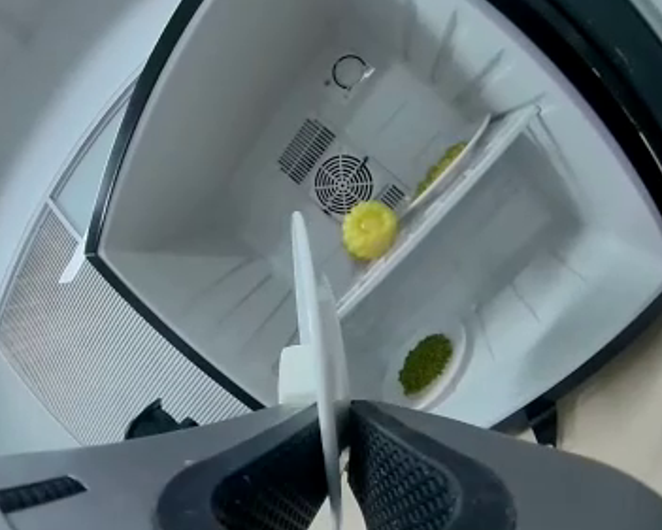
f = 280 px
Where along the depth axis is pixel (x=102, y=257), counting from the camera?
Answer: about 266 mm
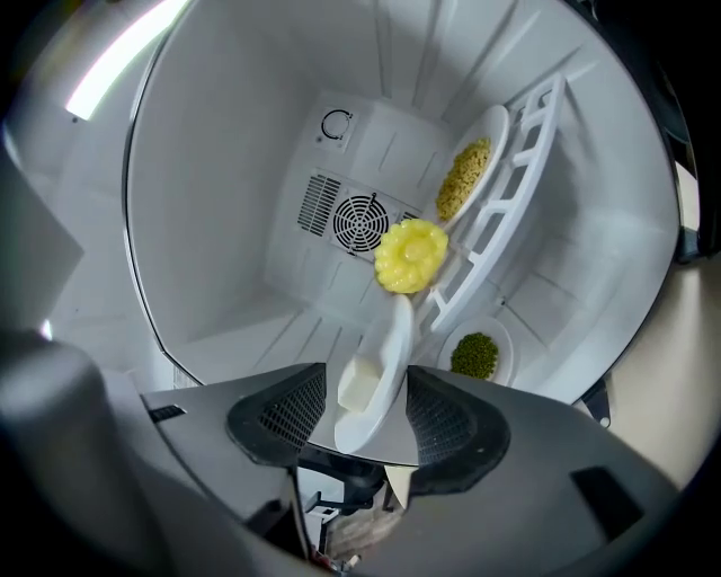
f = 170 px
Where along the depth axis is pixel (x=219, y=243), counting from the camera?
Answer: about 163 mm
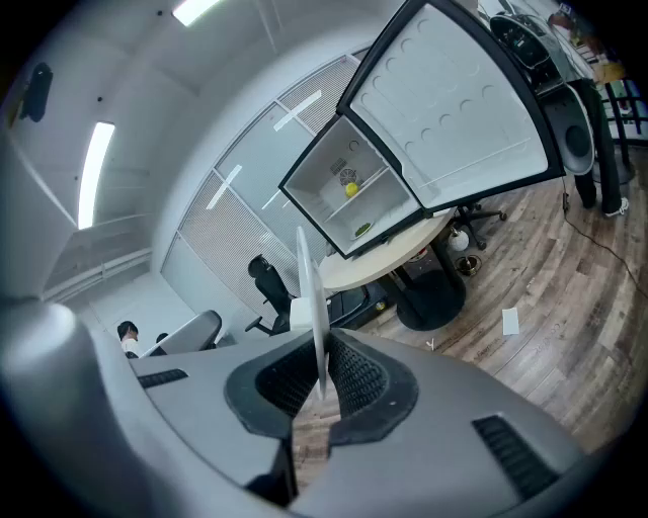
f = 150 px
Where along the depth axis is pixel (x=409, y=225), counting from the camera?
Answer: about 552 mm
